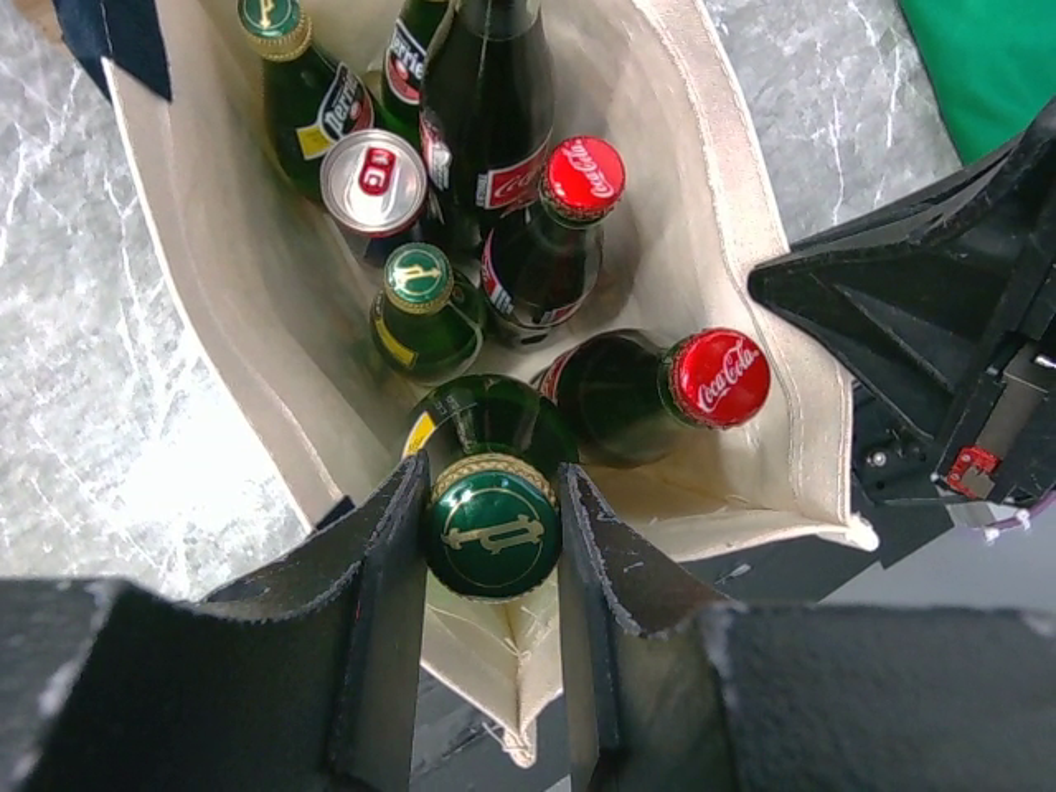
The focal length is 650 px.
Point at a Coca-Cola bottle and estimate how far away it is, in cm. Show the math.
Position in the image: (540, 263)
Edges: (509, 212), (597, 271)
Span in the image = √((597 − 509)² + (271 − 212)²) = 106 px
True span ≈ 4.7 cm
Distance from the camera = focal length × true span / span in the image = 650 × 4.7 / 106 = 28.8 cm
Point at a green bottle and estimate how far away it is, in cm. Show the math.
Position in the image: (317, 103)
Edges: (264, 105), (359, 82)
Span in the image = √((359 − 264)² + (105 − 82)²) = 98 px
True span ≈ 4.8 cm
Distance from the camera = focal length × true span / span in the image = 650 × 4.8 / 98 = 31.8 cm
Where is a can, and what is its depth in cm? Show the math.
Position in the image: (372, 180)
Edges: (333, 218), (425, 169)
Span in the image = √((425 − 333)² + (218 − 169)²) = 104 px
True span ≈ 5.1 cm
Distance from the camera = focal length × true span / span in the image = 650 × 5.1 / 104 = 31.9 cm
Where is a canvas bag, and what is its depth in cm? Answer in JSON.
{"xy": [273, 296], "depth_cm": 29.1}
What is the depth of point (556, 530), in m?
0.12
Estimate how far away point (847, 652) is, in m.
0.03
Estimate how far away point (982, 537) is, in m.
0.48
